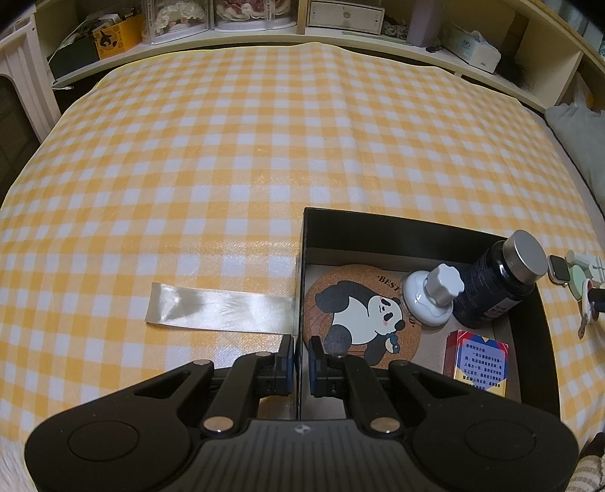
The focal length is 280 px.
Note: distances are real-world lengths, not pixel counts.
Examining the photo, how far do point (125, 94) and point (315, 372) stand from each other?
49.5 cm

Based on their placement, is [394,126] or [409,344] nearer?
[409,344]

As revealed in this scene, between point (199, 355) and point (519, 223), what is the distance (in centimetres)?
38.6

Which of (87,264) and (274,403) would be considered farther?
(87,264)

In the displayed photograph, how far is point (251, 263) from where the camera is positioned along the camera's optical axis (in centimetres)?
23.0

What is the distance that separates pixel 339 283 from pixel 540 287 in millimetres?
254

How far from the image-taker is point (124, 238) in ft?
0.739

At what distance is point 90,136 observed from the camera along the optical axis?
10.95 inches

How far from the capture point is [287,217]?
252 millimetres

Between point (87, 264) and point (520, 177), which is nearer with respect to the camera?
point (87, 264)

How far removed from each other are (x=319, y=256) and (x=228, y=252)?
76 mm

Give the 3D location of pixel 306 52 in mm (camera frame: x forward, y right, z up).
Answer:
(382, 7, 388)

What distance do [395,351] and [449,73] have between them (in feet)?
1.867

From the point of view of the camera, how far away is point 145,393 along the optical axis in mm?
71

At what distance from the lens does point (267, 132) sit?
29.5cm

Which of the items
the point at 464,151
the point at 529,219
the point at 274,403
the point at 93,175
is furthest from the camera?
the point at 464,151

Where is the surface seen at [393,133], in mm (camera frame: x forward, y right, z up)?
(319, 118, 182)

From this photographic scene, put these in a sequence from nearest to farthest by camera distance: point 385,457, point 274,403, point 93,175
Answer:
point 385,457, point 274,403, point 93,175

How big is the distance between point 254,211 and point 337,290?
10.6 cm

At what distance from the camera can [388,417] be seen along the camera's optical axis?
6.2 cm

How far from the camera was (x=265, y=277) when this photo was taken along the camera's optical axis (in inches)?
8.92

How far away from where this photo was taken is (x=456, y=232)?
189 mm

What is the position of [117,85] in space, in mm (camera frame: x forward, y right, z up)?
(339, -334, 342)
